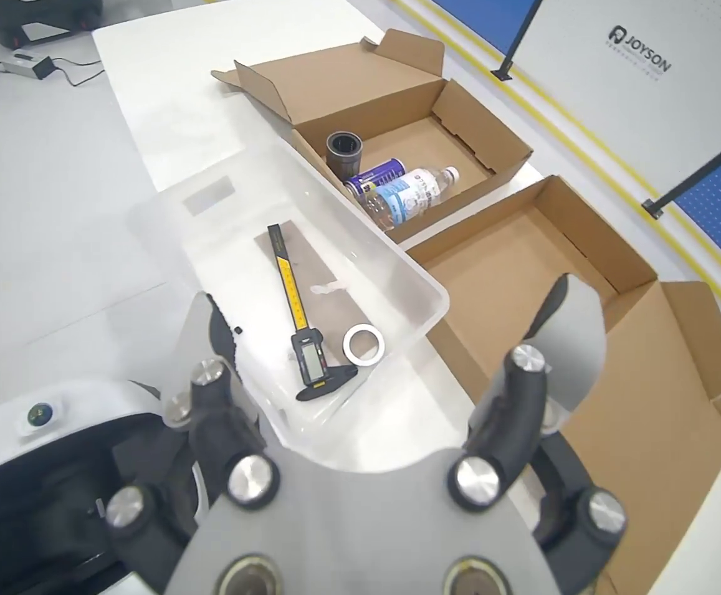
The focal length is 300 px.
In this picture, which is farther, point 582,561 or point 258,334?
point 258,334

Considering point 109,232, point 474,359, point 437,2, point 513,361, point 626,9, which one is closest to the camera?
point 513,361

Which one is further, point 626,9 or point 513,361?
point 626,9

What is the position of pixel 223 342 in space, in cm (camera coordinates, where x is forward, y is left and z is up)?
(10.3, 4.7, -1.5)

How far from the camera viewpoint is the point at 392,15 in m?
2.32

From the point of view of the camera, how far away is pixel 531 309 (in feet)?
1.36

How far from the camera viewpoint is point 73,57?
5.055ft

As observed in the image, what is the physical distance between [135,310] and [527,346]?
1.32 metres

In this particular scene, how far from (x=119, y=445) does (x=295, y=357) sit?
660mm

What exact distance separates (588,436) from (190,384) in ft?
1.26

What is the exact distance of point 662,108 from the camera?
4.975 feet

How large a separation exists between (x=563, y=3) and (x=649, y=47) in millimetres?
619

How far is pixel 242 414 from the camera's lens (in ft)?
0.26

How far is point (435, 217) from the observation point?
0.43 meters

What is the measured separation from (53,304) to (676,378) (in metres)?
1.70

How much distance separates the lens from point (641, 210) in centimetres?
174.5

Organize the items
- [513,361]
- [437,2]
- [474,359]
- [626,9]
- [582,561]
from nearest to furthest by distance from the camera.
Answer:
1. [582,561]
2. [513,361]
3. [474,359]
4. [626,9]
5. [437,2]

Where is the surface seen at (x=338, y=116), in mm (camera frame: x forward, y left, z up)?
(442, 34, 279)

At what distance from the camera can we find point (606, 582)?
0.961 feet

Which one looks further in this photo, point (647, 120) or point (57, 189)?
point (647, 120)

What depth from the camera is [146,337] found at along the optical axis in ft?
3.44

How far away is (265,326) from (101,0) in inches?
107.52

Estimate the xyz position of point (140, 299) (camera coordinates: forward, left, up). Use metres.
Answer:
(1.096, 0.808, -0.010)
